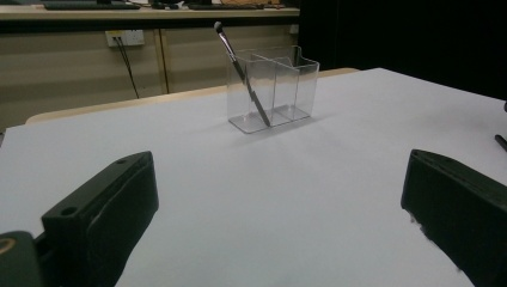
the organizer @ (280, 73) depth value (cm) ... 34.2
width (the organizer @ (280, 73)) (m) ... 0.130
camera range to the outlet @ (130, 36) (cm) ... 127.5
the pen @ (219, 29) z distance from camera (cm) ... 33.5
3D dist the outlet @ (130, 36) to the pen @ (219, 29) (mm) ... 1160
